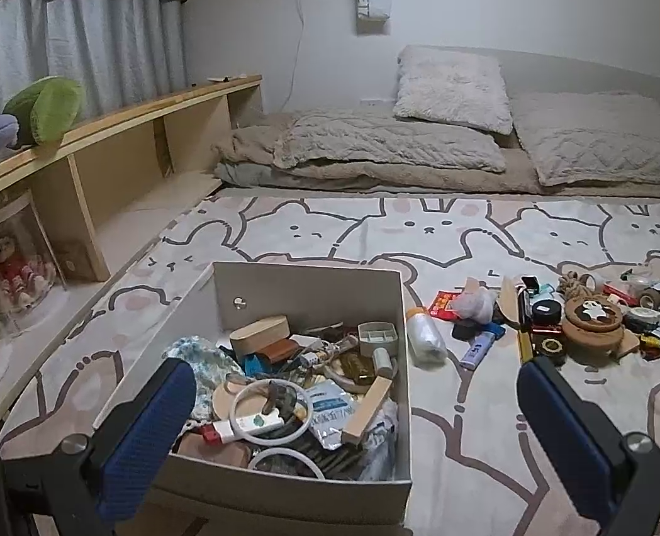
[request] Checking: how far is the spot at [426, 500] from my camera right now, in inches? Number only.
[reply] 12.4
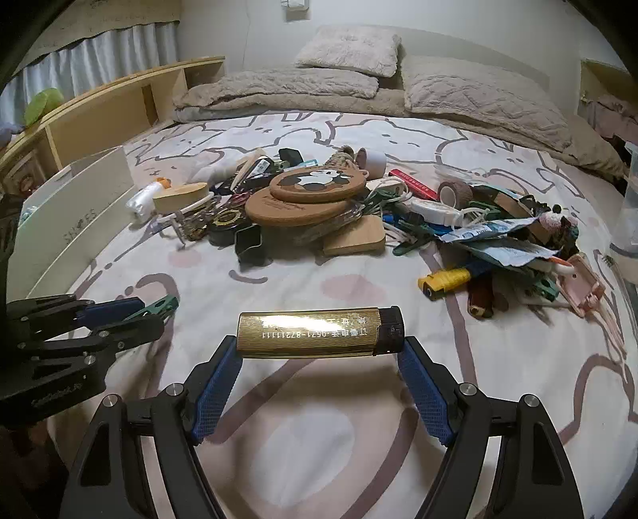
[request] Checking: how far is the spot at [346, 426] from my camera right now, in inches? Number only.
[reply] 4.4
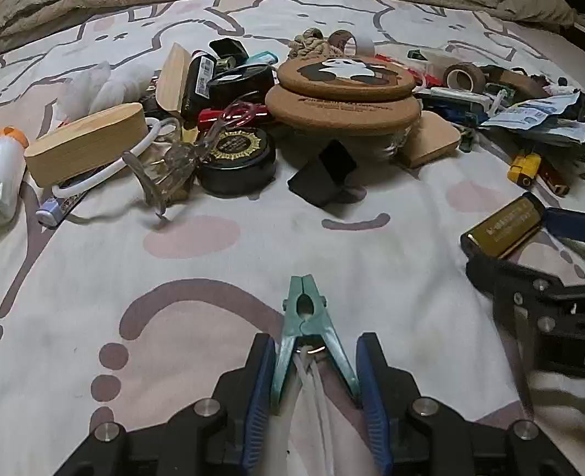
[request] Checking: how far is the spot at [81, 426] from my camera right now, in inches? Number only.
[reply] 3.7
